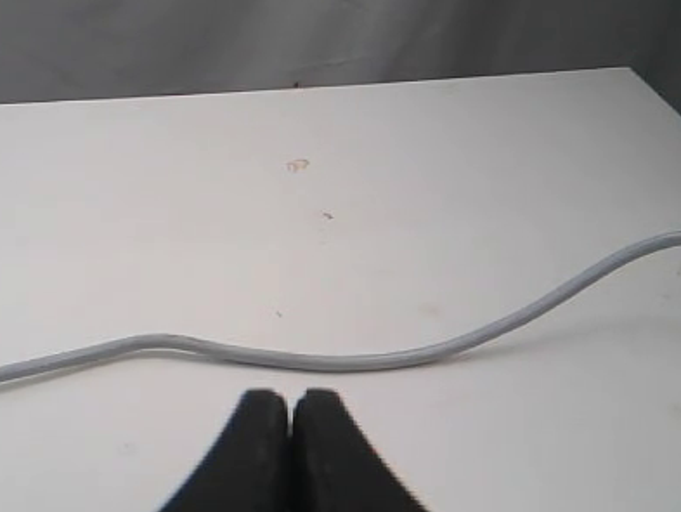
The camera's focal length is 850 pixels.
Give me the depth of pixel <664, 288>. (in millimeters) Number only. -> 462
distance camera pixel <489, 271>
(in millimeters) Number only. -> 474
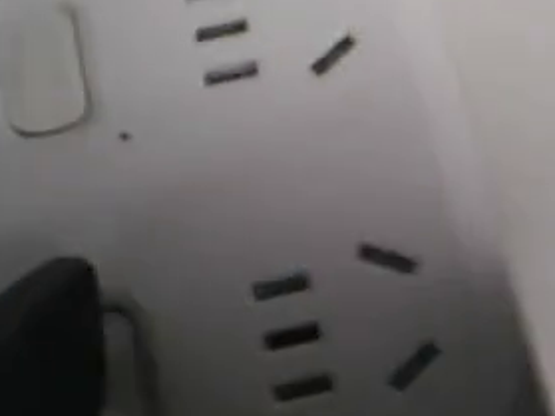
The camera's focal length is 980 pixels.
Give me the depth of pixel <189, 227>. (in millimeters) Number only. -> 130
distance camera pixel <458, 271>
(in millimeters) Number only. -> 127
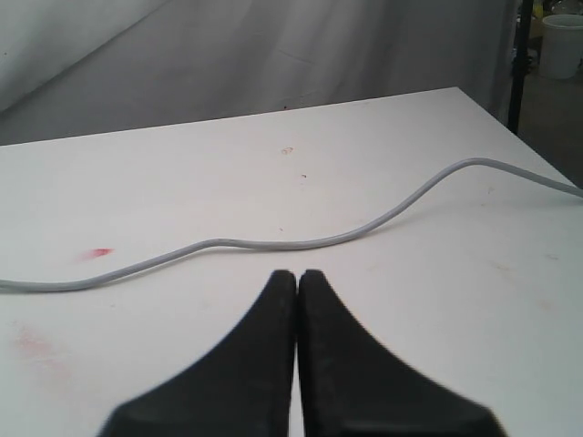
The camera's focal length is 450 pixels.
Give me the depth of pixel <22, 240>. (in millimeters) Number only. -> 463
distance camera pixel <26, 383>
(in millimeters) Number only. -> 319
